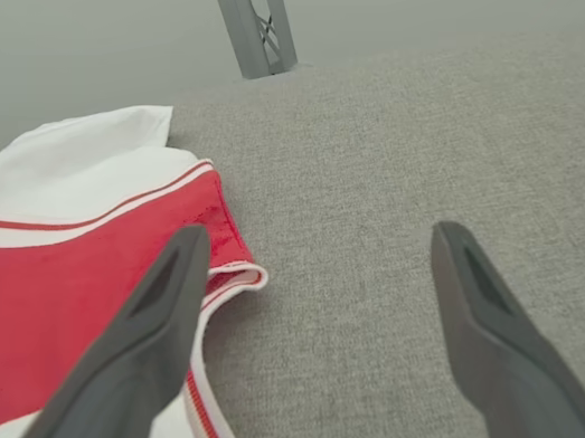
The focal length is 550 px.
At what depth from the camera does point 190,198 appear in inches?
8.87

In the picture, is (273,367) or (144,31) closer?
(273,367)

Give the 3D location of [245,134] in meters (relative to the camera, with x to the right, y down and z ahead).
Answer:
(-0.026, -0.045, 0.295)

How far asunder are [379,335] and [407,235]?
0.05m

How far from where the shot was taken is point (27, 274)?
0.728 ft

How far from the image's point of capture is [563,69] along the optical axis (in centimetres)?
28.1

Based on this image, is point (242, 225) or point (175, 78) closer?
point (242, 225)

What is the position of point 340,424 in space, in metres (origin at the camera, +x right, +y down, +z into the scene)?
(0.013, 0.056, 0.154)

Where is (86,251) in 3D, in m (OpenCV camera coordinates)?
(-0.081, 0.013, 0.221)

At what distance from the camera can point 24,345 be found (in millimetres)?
195

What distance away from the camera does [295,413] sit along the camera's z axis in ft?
0.52

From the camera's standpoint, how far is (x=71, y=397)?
0.228ft

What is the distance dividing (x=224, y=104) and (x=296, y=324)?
0.20 meters

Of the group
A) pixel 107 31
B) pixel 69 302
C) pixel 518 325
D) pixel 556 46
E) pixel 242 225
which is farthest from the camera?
pixel 107 31

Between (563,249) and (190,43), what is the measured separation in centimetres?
54.4

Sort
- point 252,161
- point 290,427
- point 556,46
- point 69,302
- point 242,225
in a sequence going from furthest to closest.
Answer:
point 556,46 → point 252,161 → point 242,225 → point 69,302 → point 290,427

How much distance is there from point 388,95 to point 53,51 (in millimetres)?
491

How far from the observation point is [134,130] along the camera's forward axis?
29.1 cm

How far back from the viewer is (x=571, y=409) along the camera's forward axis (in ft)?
0.23

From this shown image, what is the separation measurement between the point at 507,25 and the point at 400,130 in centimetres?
44.4

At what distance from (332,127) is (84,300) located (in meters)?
0.14

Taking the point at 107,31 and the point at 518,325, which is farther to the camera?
the point at 107,31

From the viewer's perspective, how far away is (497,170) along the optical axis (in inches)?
8.76
